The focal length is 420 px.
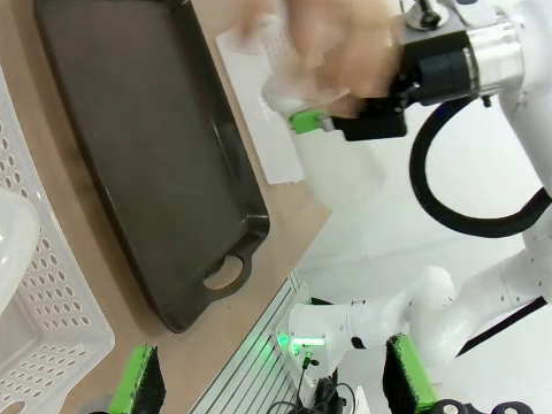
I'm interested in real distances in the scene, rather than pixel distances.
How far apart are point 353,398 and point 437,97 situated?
1.135 meters

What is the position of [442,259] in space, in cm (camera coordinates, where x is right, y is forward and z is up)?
(72.9, 171.6, -22.2)

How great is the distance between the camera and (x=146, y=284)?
0.381 metres

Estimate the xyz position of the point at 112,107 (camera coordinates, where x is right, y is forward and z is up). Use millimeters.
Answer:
(-171, 406, 106)

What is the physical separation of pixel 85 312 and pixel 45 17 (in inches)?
11.27

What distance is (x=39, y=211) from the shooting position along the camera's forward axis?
0.240 metres

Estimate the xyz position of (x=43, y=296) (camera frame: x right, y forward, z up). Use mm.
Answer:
(-168, 264, -63)

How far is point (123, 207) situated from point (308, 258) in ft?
5.226

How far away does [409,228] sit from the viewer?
1734 millimetres

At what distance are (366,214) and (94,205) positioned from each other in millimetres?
1533

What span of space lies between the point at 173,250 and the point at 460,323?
0.622m

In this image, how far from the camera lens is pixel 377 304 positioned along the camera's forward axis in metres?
0.957

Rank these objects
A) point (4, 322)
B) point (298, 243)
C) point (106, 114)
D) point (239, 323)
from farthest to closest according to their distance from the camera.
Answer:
point (298, 243), point (239, 323), point (106, 114), point (4, 322)

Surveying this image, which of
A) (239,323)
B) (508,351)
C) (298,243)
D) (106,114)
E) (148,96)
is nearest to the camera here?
(106,114)

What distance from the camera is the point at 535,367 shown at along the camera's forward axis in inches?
57.66

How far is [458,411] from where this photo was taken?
9.3 cm

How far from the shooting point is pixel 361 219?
180.1 cm

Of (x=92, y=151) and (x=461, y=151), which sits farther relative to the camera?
(x=461, y=151)

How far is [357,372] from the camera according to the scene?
63.96 inches

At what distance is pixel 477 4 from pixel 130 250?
39.9 cm

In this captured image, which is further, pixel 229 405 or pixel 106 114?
pixel 229 405

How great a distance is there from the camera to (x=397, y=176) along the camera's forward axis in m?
1.693
